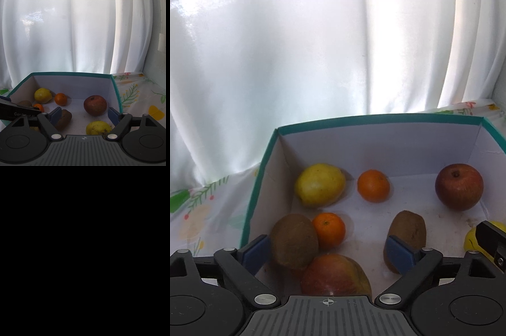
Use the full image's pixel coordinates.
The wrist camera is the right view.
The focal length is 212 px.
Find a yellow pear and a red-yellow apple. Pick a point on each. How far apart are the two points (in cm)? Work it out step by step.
Yellow pear: at (319, 185), depth ≈ 25.6 cm
Red-yellow apple: at (335, 274), depth ≈ 16.4 cm
Difference in the image plane ≈ 7.5 cm
Depth difference = 25.6 - 16.4 = 9.2 cm
Total distance = √(difference in the image plane² + depth difference²) = √(7.5² + 9.2²) = 11.9 cm
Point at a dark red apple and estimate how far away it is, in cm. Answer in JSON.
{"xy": [459, 186], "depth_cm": 22.4}
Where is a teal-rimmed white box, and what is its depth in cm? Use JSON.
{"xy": [383, 118], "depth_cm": 23.7}
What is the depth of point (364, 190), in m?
0.267
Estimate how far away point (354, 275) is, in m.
0.164
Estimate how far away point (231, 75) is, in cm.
23.7
